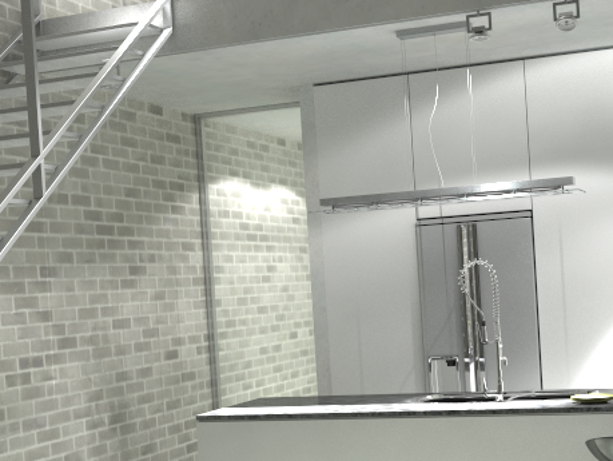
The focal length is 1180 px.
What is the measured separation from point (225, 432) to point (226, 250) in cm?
296

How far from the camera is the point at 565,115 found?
751 centimetres

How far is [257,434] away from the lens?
6.13 metres

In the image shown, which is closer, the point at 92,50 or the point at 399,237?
the point at 92,50

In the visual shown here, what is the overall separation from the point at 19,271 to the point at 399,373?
8.54ft

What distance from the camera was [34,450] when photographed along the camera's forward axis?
6.74 meters

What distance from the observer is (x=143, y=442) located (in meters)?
7.94

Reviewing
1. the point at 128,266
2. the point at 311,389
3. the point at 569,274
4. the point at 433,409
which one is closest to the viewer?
the point at 433,409

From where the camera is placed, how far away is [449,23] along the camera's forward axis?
6.50 m

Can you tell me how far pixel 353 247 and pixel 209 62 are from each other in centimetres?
165

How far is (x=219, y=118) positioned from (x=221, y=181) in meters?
0.47

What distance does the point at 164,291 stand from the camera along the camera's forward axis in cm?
843

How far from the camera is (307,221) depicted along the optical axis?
26.6 feet

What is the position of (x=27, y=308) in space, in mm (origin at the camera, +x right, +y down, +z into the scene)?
(-1608, 447, 6802)

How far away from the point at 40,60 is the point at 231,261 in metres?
2.87

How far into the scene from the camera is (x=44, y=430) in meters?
6.86

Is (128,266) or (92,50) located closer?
(92,50)

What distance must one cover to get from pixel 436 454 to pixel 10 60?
3.31 m

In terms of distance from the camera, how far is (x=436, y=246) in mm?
7730

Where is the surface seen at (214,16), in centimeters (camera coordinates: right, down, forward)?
(-51, -119, 671)

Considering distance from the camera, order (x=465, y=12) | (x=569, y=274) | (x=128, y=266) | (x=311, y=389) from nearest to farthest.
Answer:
1. (x=465, y=12)
2. (x=569, y=274)
3. (x=128, y=266)
4. (x=311, y=389)

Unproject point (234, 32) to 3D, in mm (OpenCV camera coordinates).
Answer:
(-400, -1092, 6669)

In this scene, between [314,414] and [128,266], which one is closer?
[314,414]
